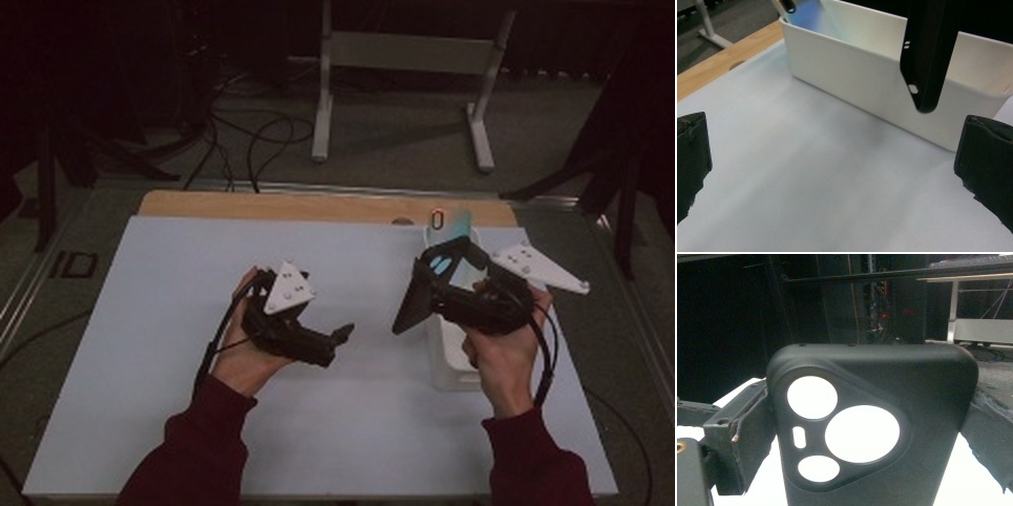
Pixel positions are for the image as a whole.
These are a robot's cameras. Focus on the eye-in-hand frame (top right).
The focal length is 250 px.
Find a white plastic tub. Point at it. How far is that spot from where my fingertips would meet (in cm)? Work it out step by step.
Where the fingertips would meet: at (832, 128), depth ~ 11.2 cm
White plastic tub: at (865, 74), depth ~ 28.9 cm
Ahead = object depth - fingertip depth = 28.9 - 11.2 = 17.7 cm
Right of the fingertips ~ 5.5 cm
Down from the fingertips ~ -5.3 cm
Total distance = sqrt(ahead**2 + right**2 + down**2) = sqrt(17.7**2 + 5.5**2 + (-5.3)**2) = 19.3 cm
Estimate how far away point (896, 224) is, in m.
0.232
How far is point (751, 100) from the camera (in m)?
0.363
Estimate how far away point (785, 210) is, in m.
0.246
